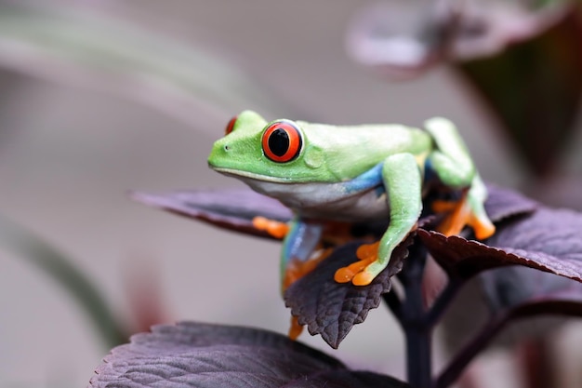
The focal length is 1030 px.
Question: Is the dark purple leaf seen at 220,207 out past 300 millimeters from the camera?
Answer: no

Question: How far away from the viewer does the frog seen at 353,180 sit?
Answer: 183 millimeters

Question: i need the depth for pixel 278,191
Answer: 179 millimeters

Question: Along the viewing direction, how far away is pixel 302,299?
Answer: 166 millimeters

